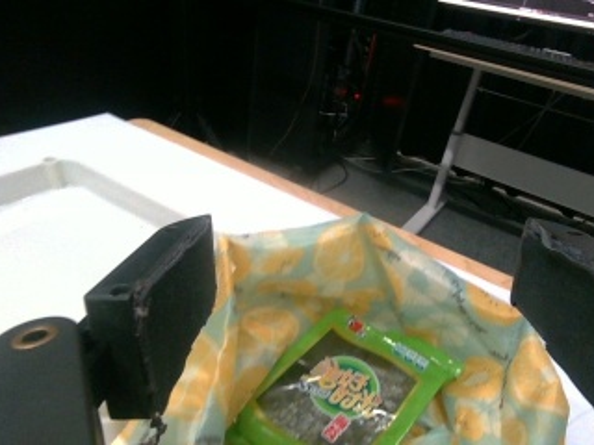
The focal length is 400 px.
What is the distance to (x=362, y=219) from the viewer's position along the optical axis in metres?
0.300

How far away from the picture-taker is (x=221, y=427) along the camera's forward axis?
0.639 feet

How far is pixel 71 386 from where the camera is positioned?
0.053 m

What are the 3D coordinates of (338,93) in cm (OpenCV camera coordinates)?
(23.2, -70.5, 219.5)

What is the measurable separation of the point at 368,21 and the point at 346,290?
1.067m

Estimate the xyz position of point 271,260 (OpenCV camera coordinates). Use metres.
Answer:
(-0.017, 0.026, 0.278)

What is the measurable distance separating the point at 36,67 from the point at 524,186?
72.59 inches

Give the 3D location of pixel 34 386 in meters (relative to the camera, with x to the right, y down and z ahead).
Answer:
(-0.033, 0.021, 0.053)

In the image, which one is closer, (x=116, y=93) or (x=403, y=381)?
(x=403, y=381)

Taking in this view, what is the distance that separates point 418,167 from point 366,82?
573 mm

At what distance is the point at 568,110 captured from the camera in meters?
1.521

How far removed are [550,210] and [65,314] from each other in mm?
2263

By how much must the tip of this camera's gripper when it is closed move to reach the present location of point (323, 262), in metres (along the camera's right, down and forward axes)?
(0.003, 0.022, 0.179)

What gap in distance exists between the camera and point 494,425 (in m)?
0.248

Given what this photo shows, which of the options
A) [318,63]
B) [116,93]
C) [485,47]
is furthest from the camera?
[318,63]

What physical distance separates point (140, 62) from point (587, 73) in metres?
1.397

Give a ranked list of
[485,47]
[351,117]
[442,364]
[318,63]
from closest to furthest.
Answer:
[442,364]
[485,47]
[318,63]
[351,117]

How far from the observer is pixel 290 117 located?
1804 millimetres

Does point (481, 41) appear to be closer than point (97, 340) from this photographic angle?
No

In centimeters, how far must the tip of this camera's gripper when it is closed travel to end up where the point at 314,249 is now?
17.4

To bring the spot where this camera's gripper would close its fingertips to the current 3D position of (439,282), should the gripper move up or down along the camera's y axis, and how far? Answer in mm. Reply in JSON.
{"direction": "down", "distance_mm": 37}

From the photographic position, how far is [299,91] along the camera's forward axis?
1740mm

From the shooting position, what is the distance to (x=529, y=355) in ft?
0.845

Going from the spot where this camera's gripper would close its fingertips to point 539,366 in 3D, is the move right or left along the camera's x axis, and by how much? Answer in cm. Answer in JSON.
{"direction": "right", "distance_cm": 14.2}

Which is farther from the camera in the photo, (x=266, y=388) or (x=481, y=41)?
(x=481, y=41)

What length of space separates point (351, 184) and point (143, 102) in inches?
39.38

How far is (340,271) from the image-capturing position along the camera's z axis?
30.1cm
